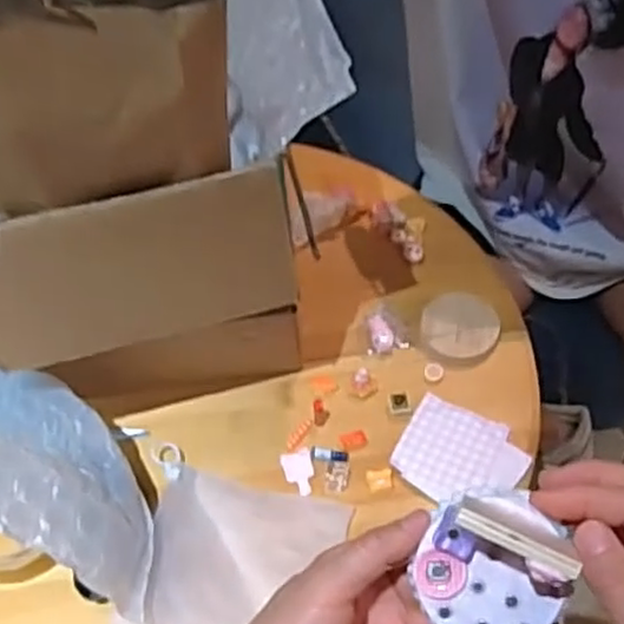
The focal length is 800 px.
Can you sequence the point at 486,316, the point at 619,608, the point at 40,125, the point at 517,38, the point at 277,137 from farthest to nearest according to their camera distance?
the point at 517,38 → the point at 486,316 → the point at 277,137 → the point at 40,125 → the point at 619,608

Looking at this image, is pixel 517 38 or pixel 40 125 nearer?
pixel 40 125

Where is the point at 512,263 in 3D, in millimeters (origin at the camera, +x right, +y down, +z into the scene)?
(241, -53, 964)

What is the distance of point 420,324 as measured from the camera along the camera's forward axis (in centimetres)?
71.2

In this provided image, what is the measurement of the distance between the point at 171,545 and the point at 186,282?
0.196 m

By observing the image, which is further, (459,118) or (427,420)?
(459,118)

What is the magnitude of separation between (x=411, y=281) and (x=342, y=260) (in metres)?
0.068

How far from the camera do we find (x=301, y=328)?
0.728 meters

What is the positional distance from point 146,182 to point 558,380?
27.35 inches

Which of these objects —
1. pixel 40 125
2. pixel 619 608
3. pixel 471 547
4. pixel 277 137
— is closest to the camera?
pixel 619 608

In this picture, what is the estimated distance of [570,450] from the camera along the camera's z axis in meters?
1.049

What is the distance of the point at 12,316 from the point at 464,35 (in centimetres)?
51.2

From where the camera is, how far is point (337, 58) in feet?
1.721

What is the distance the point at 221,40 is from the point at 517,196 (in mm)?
513

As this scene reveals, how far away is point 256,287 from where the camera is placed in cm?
57.2

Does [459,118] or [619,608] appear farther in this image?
[459,118]

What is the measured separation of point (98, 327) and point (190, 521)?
0.530ft

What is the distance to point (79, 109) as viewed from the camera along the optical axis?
460 mm

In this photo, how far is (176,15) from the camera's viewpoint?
1.446ft

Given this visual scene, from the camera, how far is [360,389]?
67.4cm

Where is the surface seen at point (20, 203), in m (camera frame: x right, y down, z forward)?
(-0.168, -0.057, 0.505)

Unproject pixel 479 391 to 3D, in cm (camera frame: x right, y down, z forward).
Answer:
(14.5, 6.9, 67.5)

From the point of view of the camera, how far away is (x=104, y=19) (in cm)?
44.1
